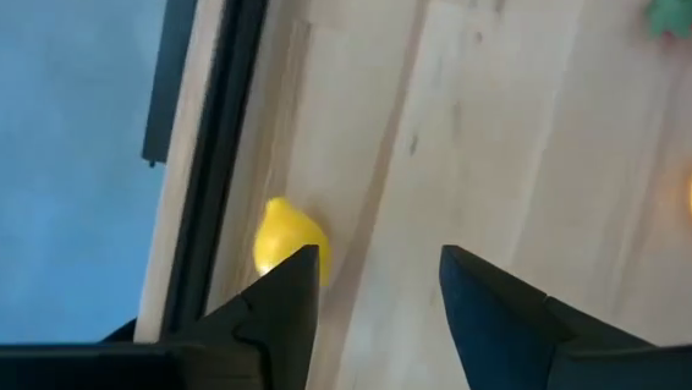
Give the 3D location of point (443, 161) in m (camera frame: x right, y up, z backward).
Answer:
(0.058, 0.020, -0.236)

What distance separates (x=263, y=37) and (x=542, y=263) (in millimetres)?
216

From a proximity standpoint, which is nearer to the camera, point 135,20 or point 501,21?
point 501,21

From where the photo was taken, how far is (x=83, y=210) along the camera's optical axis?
116.6 cm

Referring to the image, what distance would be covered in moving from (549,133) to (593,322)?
0.189 metres

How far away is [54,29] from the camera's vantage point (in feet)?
3.719

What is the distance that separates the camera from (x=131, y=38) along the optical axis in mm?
1102

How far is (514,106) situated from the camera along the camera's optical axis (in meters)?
0.229

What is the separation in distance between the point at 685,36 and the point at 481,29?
11.3 centimetres

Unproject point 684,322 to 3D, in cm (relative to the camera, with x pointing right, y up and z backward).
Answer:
(20.2, -7.6, -23.0)

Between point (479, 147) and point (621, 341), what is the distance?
0.185 metres

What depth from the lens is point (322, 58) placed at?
0.776 ft

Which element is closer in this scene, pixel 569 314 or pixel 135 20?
pixel 569 314

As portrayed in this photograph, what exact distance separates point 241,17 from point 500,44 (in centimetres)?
15.6

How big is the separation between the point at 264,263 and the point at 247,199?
0.041 metres

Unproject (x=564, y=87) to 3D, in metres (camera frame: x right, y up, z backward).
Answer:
(0.126, 0.062, -0.226)

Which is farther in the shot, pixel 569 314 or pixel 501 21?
pixel 501 21

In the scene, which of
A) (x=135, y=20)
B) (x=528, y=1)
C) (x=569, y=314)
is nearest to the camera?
(x=569, y=314)

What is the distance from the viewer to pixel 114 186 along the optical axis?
1151 millimetres

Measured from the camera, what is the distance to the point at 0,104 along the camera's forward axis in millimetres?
1173

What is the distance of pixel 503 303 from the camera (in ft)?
0.238

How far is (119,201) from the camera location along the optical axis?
45.42 inches

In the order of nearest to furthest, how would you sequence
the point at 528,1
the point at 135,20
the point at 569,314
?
1. the point at 569,314
2. the point at 528,1
3. the point at 135,20
